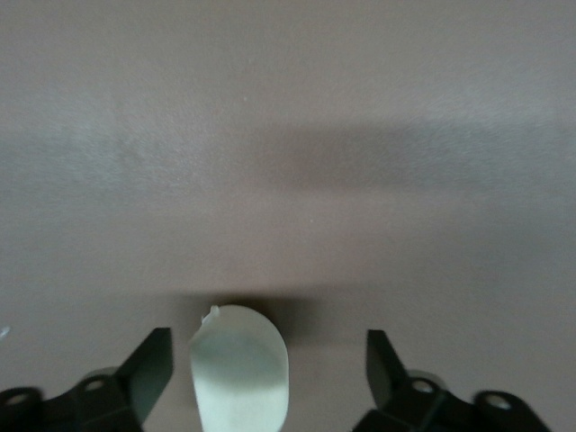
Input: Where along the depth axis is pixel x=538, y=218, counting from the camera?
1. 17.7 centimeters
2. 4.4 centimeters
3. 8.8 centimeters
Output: 1
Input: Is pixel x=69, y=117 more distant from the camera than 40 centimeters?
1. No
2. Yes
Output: 1
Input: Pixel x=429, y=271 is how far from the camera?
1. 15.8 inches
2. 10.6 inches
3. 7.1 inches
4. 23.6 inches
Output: 3
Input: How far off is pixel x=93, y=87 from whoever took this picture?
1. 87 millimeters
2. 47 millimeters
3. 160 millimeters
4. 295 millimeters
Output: 3
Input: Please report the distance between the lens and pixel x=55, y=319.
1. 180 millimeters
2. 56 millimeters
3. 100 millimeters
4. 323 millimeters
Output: 1
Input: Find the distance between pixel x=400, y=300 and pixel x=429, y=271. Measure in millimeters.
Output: 22 millimeters
